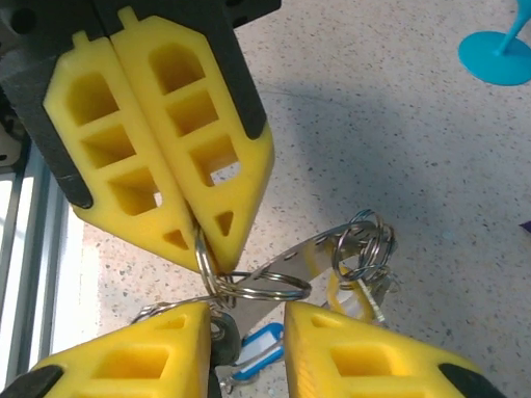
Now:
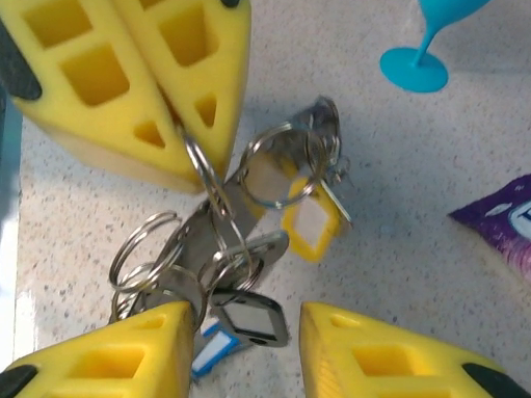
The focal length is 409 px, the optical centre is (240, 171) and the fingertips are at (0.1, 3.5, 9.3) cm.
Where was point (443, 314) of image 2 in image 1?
[503, 332]
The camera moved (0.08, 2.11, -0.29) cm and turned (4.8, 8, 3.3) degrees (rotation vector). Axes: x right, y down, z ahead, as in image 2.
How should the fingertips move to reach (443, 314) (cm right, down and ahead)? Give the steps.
Match in image 1: (503, 332)
Lens distortion: small
Without the rotation = (503, 332) rotated by (-4.8, -8, -3.3) degrees = (445, 345)
Shift in y = 345 - 314 = 31 px
Pixels from centre = 345 - 171 = 174 px
Depth = (focal length * move down - pixels from centre * move ahead) / shift = (409 * 2.11 - 174 * (-0.29)) / 31 = (862.99 - (-50.46)) / 31 = 913.45 / 31 = 29.5 cm
Right of the camera ~ 14.8 cm
Down from the camera ~ 10.4 cm
From the fingertips = (right, down, depth) - fingertips = (14.8, 10.4, 29.5) - (0.1, 3.5, 9.3) = (14.7, 6.9, 20.2) cm
If I closed now, would that point be between the fingertips? no
